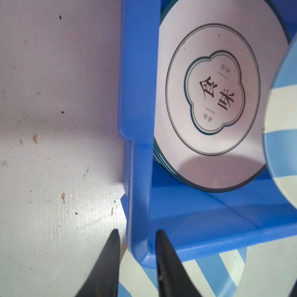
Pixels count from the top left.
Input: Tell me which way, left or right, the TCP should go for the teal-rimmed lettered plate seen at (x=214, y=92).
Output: For the teal-rimmed lettered plate seen at (x=214, y=92), it's right.
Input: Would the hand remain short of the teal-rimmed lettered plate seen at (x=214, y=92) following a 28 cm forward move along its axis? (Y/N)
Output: N.
